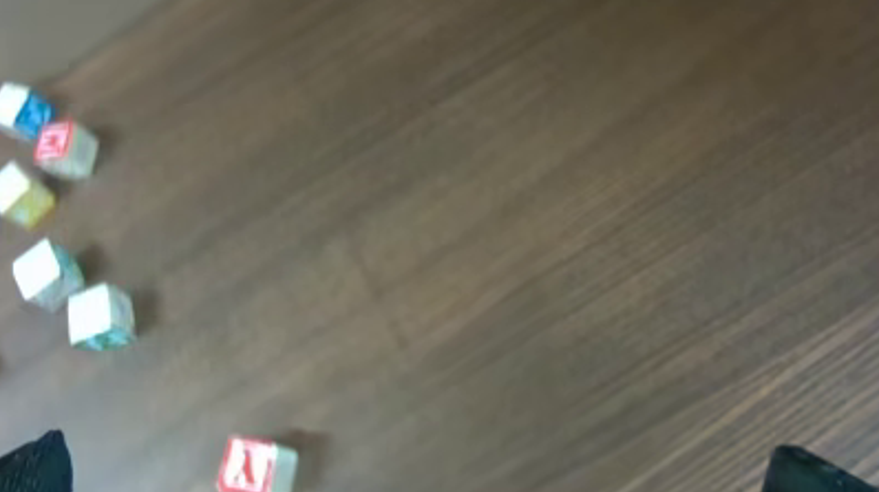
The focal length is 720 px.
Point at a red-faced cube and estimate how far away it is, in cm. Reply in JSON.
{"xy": [261, 462], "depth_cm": 38.8}
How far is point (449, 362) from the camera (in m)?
0.414
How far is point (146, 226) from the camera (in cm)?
51.2
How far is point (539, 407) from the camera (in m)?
0.391
